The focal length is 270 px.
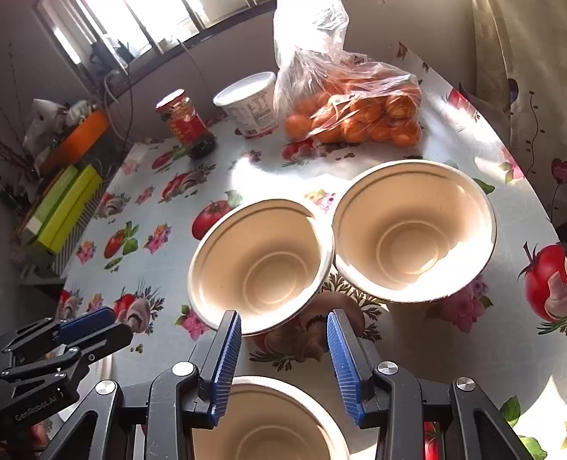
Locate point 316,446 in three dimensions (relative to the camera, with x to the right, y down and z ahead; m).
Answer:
(0.023, 0.143, 0.134)

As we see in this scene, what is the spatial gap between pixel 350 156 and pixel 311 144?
75mm

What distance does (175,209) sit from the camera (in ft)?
1.350

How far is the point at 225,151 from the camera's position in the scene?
471 millimetres

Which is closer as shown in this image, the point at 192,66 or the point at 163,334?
the point at 163,334

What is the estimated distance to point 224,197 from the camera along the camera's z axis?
0.374 meters

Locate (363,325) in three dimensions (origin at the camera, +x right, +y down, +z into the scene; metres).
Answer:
(0.063, 0.075, 0.194)

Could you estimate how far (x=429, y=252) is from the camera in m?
0.203

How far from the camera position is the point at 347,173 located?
1.017ft

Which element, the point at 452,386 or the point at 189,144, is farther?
the point at 189,144

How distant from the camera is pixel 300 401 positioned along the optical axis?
0.134 meters

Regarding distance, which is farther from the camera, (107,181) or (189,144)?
(107,181)

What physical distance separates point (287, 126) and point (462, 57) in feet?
1.591

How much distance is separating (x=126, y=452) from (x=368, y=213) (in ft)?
0.757

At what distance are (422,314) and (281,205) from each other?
0.507ft

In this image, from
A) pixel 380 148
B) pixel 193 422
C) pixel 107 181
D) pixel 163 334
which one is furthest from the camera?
pixel 107 181

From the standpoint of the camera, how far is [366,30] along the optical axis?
44.2 cm

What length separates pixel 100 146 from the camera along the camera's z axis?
2.221 feet

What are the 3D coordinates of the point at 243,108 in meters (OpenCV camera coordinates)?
(-0.066, -0.205, 0.411)

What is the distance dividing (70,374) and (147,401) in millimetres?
100

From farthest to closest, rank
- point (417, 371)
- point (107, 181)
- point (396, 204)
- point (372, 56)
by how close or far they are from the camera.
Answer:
point (107, 181), point (372, 56), point (396, 204), point (417, 371)

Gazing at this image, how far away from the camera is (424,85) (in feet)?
1.144

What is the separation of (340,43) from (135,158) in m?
0.605
